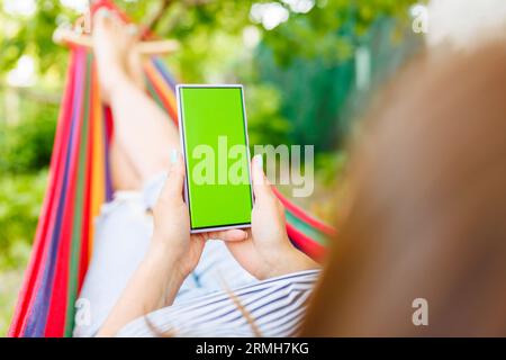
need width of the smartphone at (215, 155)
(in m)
It measures about 0.068 m.

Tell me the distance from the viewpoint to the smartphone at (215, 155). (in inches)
Close to 37.9 in.

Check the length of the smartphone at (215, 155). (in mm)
I'd say 153 mm.

